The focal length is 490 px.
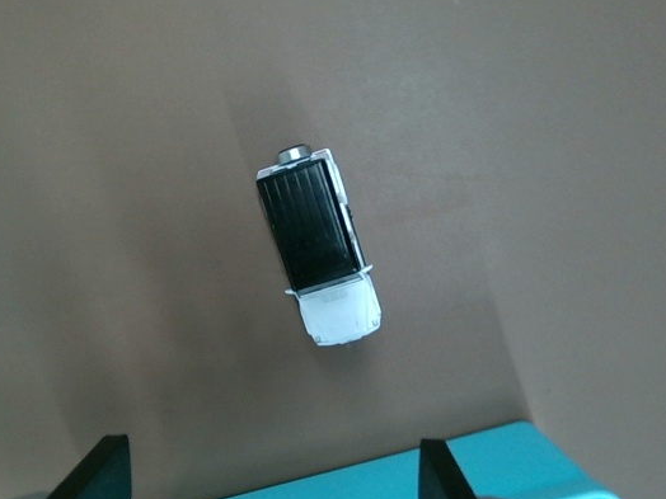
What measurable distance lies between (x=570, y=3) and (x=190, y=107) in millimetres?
252

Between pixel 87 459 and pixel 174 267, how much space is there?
226 mm

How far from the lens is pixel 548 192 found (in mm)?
336

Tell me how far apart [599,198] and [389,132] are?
0.483 feet

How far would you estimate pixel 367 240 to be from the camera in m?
0.34

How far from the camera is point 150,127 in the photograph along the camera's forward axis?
1.087 feet

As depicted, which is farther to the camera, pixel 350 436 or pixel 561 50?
pixel 350 436

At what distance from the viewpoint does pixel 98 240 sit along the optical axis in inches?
13.44

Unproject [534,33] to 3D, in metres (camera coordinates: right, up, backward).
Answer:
(0.128, 0.137, -0.323)

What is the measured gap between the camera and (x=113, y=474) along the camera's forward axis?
132mm

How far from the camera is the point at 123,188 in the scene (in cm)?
33.7

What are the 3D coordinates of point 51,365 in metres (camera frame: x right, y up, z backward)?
(-0.211, -0.086, -0.353)

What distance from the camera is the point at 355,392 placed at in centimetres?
35.5

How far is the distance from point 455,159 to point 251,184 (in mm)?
139

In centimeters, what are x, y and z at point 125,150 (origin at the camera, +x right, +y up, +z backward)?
(-14.2, 6.8, -33.3)

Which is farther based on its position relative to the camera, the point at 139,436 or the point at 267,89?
the point at 139,436

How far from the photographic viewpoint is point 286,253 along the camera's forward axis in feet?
0.98

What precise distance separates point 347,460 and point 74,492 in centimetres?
27.9

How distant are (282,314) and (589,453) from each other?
0.812ft

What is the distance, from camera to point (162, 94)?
0.33 meters

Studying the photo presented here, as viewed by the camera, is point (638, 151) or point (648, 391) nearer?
point (638, 151)
